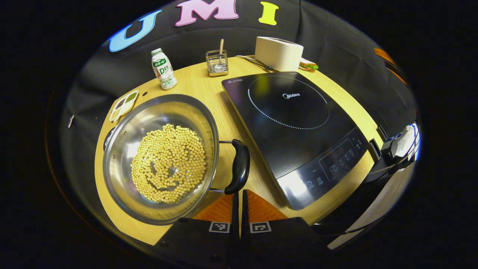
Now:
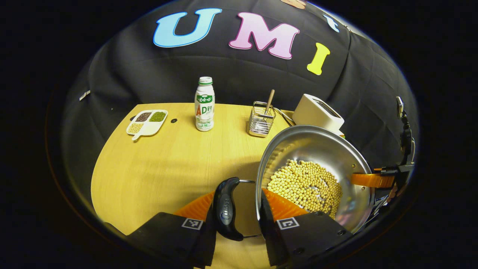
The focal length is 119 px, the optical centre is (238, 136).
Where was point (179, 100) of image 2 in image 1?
[147, 80]
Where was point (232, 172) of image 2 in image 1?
hidden
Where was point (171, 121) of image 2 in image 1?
[142, 95]
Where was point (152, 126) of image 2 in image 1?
[127, 104]
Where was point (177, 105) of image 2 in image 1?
[147, 83]
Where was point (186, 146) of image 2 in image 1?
hidden
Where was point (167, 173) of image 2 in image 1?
hidden
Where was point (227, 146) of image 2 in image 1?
[191, 92]
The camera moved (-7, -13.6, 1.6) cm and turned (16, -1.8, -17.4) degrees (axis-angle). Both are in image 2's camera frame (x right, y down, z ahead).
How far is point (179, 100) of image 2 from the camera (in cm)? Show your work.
In image 1: (147, 80)
Lens distortion: too large to triangulate
Depth by eye ≈ 55.0 cm
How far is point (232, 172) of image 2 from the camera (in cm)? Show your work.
In image 1: hidden, so can't triangulate
Depth by eye ≈ 31.0 cm
